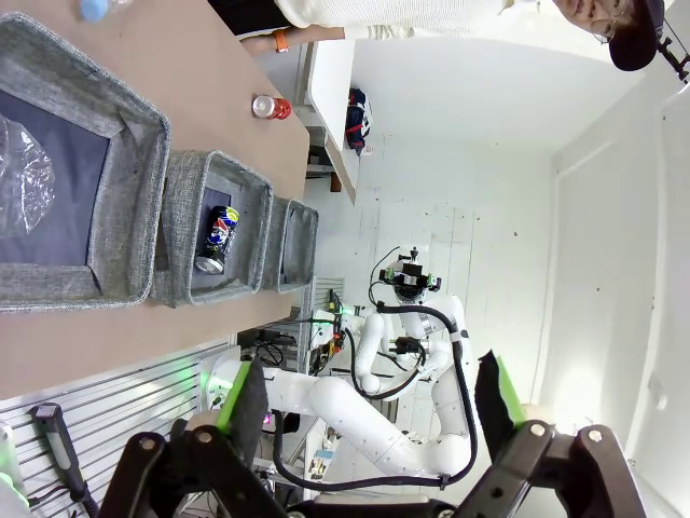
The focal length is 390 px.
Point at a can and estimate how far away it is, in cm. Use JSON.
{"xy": [223, 218], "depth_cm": 65.3}
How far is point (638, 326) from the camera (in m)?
1.82
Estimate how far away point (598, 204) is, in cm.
242.9
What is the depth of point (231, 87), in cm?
68.4
